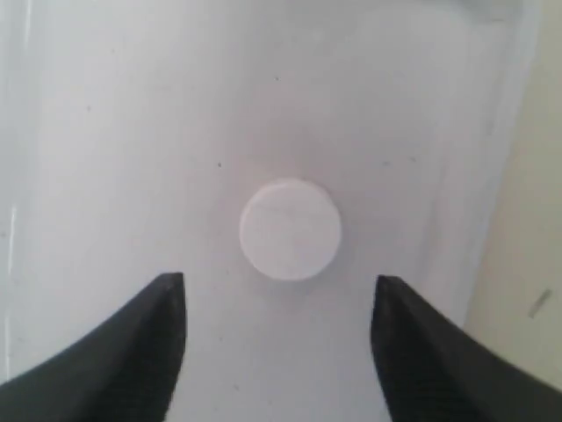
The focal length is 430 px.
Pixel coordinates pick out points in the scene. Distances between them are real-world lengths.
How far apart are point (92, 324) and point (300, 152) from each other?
0.368 ft

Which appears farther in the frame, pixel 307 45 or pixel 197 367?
pixel 197 367

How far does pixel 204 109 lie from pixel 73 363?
0.368 feet

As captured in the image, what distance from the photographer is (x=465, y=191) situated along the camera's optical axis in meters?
0.171

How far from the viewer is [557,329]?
17.9 cm

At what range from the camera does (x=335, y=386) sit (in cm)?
18.5

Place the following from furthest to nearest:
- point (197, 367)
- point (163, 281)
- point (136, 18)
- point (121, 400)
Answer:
point (197, 367)
point (136, 18)
point (163, 281)
point (121, 400)

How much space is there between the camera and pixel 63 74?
0.166 meters

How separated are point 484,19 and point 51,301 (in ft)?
0.661

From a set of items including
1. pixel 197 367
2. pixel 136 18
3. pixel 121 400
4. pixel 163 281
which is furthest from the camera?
pixel 197 367

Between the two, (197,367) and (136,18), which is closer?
(136,18)

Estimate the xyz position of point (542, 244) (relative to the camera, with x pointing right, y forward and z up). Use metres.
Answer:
(0.105, 0.174, -0.021)

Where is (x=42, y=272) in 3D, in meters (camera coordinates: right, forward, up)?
(-0.096, 0.178, -0.033)

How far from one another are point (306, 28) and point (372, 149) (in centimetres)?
5.2

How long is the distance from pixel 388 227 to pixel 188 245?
81 mm

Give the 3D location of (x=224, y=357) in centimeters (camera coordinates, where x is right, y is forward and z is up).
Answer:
(-2.3, 18.4, -7.0)

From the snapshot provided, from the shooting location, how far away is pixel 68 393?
6.4 cm

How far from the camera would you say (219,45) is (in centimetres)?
16.4

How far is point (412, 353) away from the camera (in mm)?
91

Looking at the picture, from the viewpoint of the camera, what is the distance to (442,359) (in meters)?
0.078

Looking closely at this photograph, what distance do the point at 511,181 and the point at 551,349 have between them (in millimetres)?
74

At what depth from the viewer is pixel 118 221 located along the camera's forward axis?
175 millimetres
